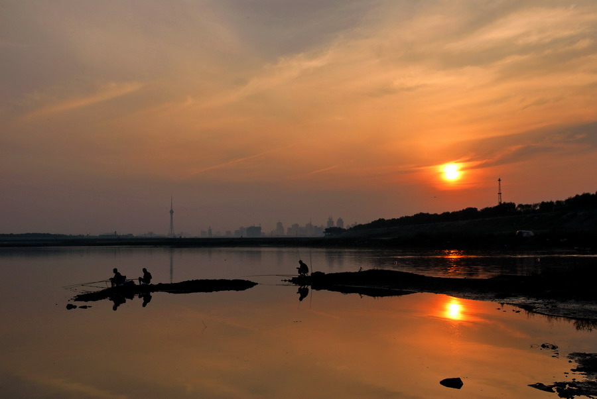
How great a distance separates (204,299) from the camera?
119 ft

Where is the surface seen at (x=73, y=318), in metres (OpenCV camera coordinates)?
(-13.46, 7.14, 29.31)

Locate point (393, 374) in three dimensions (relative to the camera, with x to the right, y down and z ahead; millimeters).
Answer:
(3347, 6145, 17188)

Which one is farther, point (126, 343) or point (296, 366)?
point (126, 343)

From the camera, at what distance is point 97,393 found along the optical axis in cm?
1597

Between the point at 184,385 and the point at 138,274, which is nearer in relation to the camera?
the point at 184,385

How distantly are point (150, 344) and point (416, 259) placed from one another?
57560 mm

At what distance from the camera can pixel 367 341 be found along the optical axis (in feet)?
73.2

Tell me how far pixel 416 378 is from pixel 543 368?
4.54 meters

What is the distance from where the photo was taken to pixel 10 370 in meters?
18.8

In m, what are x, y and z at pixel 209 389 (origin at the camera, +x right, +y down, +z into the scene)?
(-2.90, 6.22, 15.99)

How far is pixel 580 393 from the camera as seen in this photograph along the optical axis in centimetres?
1378

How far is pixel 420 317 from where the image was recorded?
90.7 feet

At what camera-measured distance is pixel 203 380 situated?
1694 cm

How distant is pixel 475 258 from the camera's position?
73188 millimetres

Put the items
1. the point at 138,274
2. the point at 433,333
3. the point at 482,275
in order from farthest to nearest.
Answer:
the point at 138,274
the point at 482,275
the point at 433,333

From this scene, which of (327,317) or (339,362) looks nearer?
(339,362)

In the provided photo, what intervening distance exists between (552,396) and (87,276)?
54657 millimetres

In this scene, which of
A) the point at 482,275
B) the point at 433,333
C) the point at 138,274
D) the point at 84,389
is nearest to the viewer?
the point at 84,389

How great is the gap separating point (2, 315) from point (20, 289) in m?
15.0

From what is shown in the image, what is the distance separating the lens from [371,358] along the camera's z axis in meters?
19.5

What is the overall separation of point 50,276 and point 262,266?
90.3 ft

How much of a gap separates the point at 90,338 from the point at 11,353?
3.52 metres
